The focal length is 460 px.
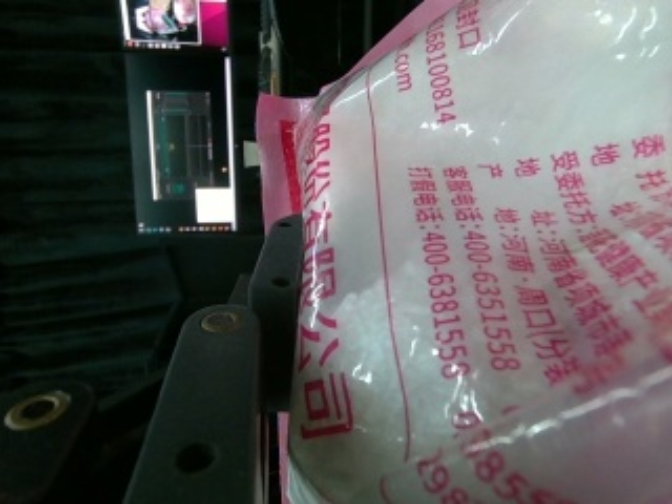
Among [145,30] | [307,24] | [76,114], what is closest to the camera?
[307,24]

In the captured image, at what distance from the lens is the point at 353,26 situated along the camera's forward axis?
4.909 ft

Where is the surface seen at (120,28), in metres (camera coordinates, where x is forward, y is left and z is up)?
(2.064, 0.971, 1.011)

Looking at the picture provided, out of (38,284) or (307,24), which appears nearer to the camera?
(307,24)

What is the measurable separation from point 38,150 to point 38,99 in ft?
0.89

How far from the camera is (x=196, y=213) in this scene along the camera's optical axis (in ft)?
7.25

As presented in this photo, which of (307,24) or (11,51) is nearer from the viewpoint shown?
(307,24)

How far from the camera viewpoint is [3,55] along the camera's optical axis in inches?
95.80

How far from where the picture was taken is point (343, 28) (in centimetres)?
149.5

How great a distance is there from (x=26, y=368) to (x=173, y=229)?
1532mm

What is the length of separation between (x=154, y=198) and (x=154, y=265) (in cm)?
71.9

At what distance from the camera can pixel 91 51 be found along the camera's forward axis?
2470 millimetres

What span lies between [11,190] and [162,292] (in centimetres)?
100.5

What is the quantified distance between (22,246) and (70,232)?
0.944ft

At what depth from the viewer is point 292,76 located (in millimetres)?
1577

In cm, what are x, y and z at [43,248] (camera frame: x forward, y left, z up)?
(269.7, 172.1, 1.9)

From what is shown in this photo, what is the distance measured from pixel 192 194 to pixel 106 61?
3.294 feet

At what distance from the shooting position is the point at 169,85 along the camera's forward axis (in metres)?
2.09

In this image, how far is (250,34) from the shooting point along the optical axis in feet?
6.90

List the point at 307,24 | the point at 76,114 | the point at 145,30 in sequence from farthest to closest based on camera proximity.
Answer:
the point at 76,114 → the point at 145,30 → the point at 307,24

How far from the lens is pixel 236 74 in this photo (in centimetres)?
211.9

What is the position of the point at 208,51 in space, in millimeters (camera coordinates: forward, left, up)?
(2074, 576, 911)
